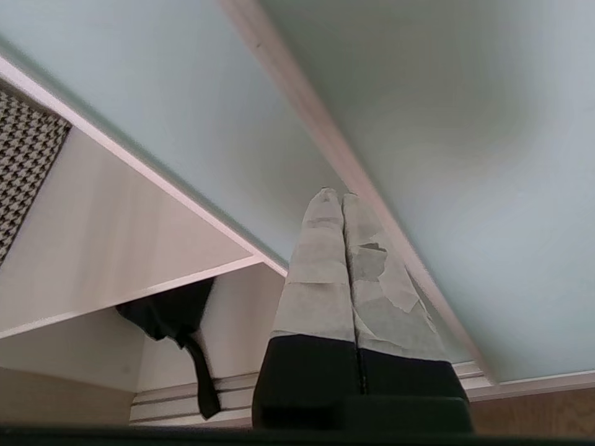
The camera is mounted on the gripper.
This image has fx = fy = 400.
Looking at point 129,263 and point 525,389, the camera sits closer to point 129,263.
The camera depth at point 139,353 is one hundred eleven centimetres.
The 3D distance between point 139,353 and point 525,389 comes to ninety-five centimetres.
Point 12,196 appears at a camera distance of seventy-nine centimetres.
From where the picture was taken, point 59,23 is about seventeen centimetres away.
In camera coordinates, point 431,276 has a depth of thirty-two centimetres.
